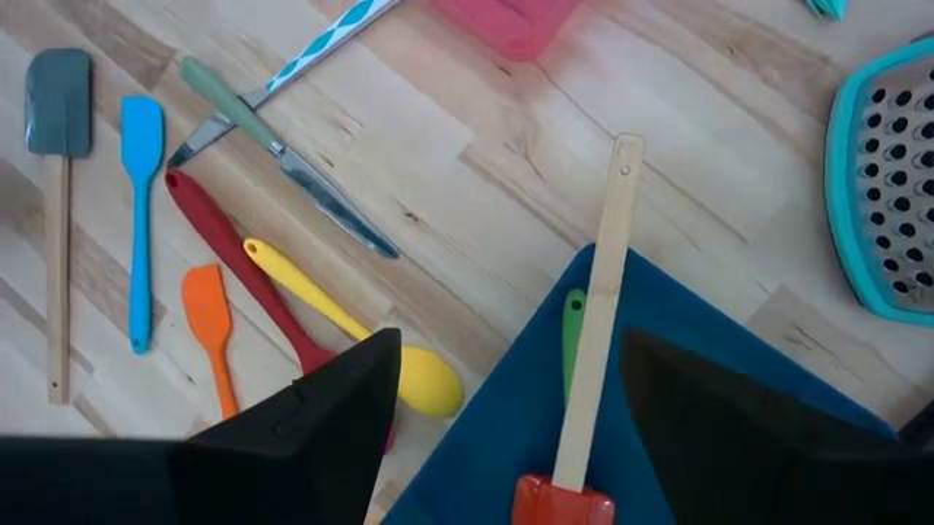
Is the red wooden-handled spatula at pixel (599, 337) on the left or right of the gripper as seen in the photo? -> Right.
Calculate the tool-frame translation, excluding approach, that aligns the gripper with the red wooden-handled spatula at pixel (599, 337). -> Right: 61 millimeters and down: 72 millimeters.
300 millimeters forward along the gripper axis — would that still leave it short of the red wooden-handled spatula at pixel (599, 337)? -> No.
